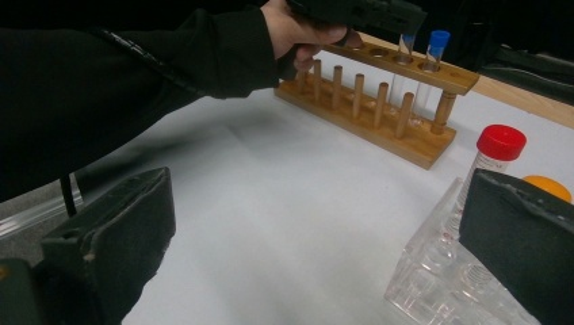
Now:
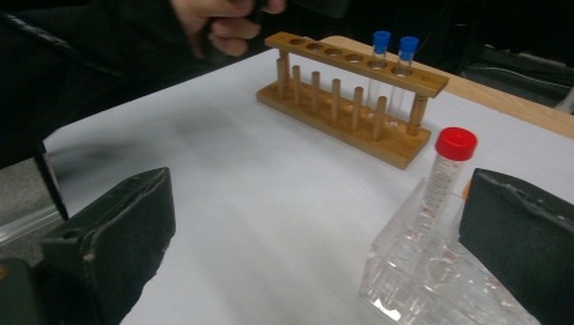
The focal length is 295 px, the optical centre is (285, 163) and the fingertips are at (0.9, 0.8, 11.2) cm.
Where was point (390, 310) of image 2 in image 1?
[416, 314]
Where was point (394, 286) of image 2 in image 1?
[422, 289]
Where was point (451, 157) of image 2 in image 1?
[496, 157]
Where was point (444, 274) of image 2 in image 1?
[478, 279]
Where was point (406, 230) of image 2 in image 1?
[441, 233]
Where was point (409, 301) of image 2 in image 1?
[435, 305]
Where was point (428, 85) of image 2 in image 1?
[458, 82]
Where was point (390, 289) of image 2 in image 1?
[418, 292]
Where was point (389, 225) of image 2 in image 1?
[423, 226]
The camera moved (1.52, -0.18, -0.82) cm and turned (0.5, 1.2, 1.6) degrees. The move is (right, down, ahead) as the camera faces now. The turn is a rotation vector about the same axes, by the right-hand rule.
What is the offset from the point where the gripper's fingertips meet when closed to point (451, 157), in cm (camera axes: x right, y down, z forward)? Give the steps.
In image 1: (496, 157)
Lens distortion: small
Without the rotation = (496, 157) rotated by (-0.5, -1.2, -1.6) degrees = (487, 154)
Parallax in x = 487 - 451 = 36 px
Pixels from centre = 487 - 285 = 202 px
Depth = (focal length * move right - pixels from centre * move ahead) / parallax = (295 * 1.52 - 202 * (-0.82)) / 36 = (448.4 - (-165.64)) / 36 = 614.04 / 36 = 17.1 cm
Right of the camera = (x - centre x) * depth / focal length = (451 - 285) * 17.1 / 295 = 9.6 cm
Down from the camera = (y - centre y) * depth / focal length = (157 - 163) * 17.1 / 295 = -0.3 cm
From the fingertips = (right, down, depth) - fingertips = (9.6, -0.3, 17.1) - (0.9, 0.8, 11.2) = (8.7, -1.1, 5.9) cm
If I closed now, would that point be between the fingertips? no
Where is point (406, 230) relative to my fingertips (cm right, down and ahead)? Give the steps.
In image 1: (441, 233)
Lens distortion: small
Without the rotation = (441, 233) rotated by (-0.5, -1.2, -1.6) degrees = (435, 231)
Parallax in x = 435 - 406 = 29 px
Pixels from centre = 435 - 285 = 150 px
Depth = (focal length * move right - pixels from centre * move ahead) / parallax = (295 * 1.52 - 150 * (-0.82)) / 29 = (448.4 - (-123)) / 29 = 571.4 / 29 = 19.7 cm
Right of the camera = (x - centre x) * depth / focal length = (406 - 285) * 19.7 / 295 = 8.1 cm
Down from the camera = (y - centre y) * depth / focal length = (230 - 163) * 19.7 / 295 = 4.5 cm
From the fingertips = (right, down, depth) - fingertips = (8.1, 4.5, 19.7) - (0.9, 0.8, 11.2) = (7.2, 3.7, 8.5) cm
If I closed now, would that point be between the fingertips? no
